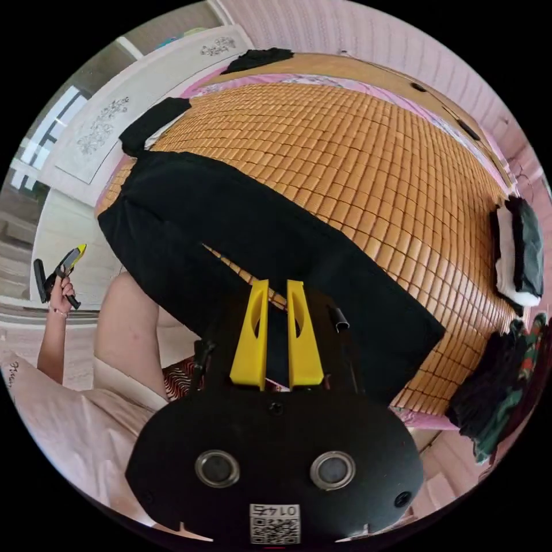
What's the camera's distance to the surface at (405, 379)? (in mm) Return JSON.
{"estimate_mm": 151}
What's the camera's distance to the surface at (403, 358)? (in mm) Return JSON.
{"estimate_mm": 159}
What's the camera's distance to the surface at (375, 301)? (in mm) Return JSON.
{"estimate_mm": 177}
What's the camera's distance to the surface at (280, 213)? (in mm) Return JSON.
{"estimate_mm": 214}
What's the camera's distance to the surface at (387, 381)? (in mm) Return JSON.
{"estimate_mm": 158}
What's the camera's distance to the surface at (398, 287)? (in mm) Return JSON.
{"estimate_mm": 173}
